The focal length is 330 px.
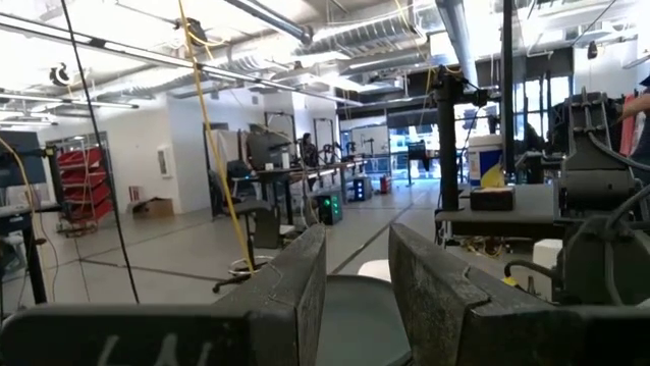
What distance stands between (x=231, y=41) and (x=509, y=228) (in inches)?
194.98

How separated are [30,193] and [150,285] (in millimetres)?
1304

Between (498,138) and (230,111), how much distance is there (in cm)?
546.1

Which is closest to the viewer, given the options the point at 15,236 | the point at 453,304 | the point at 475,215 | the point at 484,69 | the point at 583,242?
the point at 453,304

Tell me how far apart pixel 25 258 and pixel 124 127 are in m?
4.205

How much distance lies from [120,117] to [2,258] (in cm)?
424.3

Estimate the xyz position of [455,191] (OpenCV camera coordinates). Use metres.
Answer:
(0.388, 0.024, 0.973)

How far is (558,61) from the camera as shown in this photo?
202.56 inches

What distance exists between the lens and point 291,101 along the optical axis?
5.862m

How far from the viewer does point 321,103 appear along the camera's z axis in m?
5.861

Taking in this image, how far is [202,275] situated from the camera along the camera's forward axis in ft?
10.374

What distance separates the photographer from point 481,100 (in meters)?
1.040

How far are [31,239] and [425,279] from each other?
3.079 metres

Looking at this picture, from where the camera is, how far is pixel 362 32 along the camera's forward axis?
432.2cm

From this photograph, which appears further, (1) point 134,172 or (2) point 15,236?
(1) point 134,172

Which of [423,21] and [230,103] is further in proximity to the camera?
[230,103]

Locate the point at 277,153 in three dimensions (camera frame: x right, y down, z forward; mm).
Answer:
(-657, -410, 4599)

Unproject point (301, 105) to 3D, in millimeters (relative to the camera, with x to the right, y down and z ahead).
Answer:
(-423, -1369, 5854)

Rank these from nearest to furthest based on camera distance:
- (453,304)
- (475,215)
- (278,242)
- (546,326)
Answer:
(546,326) < (453,304) < (475,215) < (278,242)

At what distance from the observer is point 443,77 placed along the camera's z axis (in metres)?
0.945

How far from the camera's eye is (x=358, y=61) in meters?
5.196

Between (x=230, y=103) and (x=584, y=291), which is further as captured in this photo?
(x=230, y=103)

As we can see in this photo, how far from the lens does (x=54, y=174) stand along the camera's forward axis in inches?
91.60
